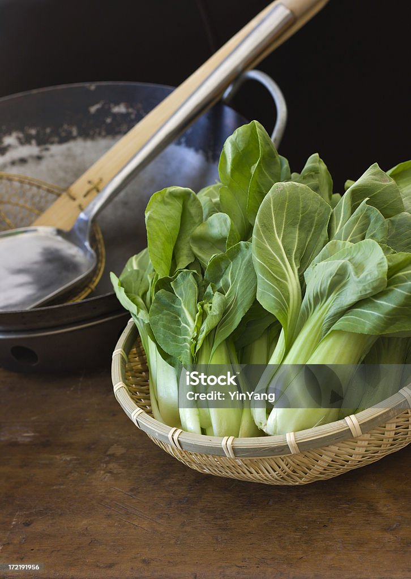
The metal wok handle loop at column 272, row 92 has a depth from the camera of 980 millimeters.
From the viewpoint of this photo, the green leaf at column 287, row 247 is 704 millimeters away.
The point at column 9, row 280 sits 928 millimeters from the camera.
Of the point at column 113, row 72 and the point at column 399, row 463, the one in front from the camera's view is the point at column 399, row 463.
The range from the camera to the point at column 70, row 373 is 898 millimeters.
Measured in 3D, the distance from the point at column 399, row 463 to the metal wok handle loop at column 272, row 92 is 464 millimeters.
